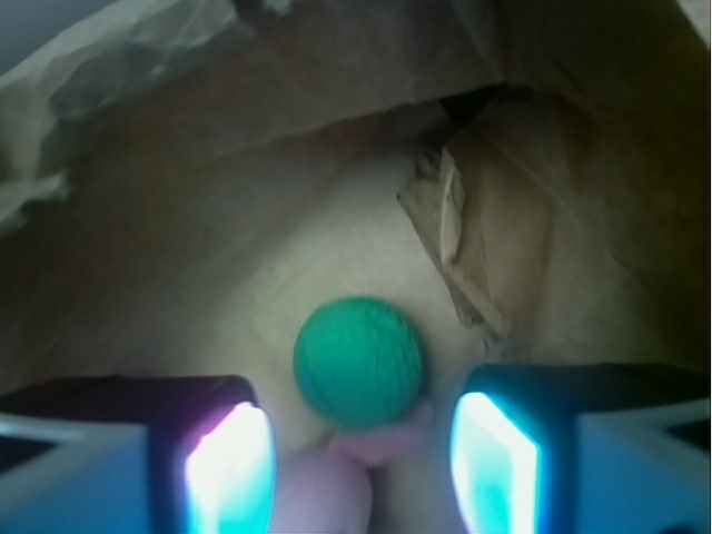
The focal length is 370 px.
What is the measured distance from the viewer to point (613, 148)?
0.354 ft

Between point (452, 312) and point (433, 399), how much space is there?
0.103 feet

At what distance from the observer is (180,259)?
135mm

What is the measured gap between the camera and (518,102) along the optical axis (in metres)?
0.11

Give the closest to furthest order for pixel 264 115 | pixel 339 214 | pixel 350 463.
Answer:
pixel 264 115 < pixel 350 463 < pixel 339 214

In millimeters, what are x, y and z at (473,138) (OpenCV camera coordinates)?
(46, -45, 122)

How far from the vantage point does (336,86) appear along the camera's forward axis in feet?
0.27

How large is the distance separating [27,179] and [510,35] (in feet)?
0.34

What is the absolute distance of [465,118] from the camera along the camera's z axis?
0.407 ft

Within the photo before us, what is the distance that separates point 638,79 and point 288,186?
107 millimetres

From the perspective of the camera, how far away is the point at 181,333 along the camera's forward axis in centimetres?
14.7

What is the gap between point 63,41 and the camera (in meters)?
0.06

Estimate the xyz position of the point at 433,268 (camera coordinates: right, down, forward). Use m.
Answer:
(0.034, -0.001, 0.133)

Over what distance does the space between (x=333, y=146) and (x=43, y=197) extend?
0.300 feet

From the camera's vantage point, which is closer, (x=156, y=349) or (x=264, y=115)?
(x=264, y=115)

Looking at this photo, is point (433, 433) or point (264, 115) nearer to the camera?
point (264, 115)

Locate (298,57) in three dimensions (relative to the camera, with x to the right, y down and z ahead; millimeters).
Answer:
(-8, -44, 73)

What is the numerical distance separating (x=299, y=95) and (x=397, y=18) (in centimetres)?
3.0

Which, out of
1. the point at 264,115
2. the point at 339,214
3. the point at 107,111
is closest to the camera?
the point at 107,111

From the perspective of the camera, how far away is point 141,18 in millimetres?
53

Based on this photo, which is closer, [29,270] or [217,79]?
[217,79]

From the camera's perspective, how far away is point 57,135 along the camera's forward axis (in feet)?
0.22

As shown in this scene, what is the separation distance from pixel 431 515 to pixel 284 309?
9.0cm
